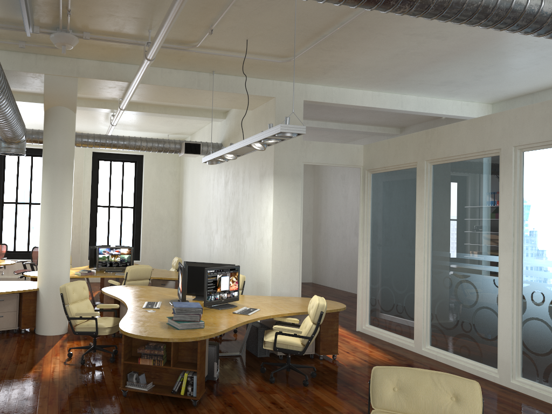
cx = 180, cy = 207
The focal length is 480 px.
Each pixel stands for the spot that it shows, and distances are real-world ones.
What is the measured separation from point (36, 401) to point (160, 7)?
4.62 m

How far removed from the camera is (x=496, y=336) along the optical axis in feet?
20.0

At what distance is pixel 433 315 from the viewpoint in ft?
23.4

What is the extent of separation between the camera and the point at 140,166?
1500 centimetres

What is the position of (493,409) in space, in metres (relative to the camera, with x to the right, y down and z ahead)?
(3.32, 2.15, 5.07)

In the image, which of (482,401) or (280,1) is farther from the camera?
(280,1)

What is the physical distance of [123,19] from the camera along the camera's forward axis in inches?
239

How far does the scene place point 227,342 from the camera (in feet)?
24.9

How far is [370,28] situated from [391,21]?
0.94 feet

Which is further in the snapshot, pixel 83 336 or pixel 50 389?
pixel 83 336

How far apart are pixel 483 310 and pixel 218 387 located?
3.71 meters

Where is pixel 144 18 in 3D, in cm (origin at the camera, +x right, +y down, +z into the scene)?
(-45, -238, 603)

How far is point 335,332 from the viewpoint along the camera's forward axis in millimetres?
6773

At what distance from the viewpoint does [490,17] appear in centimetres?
336

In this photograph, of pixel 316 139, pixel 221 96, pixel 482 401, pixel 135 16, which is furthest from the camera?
pixel 316 139

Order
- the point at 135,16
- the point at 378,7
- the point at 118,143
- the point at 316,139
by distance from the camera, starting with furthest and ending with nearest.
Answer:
the point at 316,139, the point at 118,143, the point at 135,16, the point at 378,7

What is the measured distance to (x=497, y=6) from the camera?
329cm

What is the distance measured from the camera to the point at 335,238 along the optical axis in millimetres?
14846

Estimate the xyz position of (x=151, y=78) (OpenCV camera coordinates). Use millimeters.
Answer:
(-484, -2123, 7893)

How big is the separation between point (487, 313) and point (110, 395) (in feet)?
16.1

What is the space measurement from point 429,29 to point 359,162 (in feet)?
10.1

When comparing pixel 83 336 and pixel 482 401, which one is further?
pixel 83 336

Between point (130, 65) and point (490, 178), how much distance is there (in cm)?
547
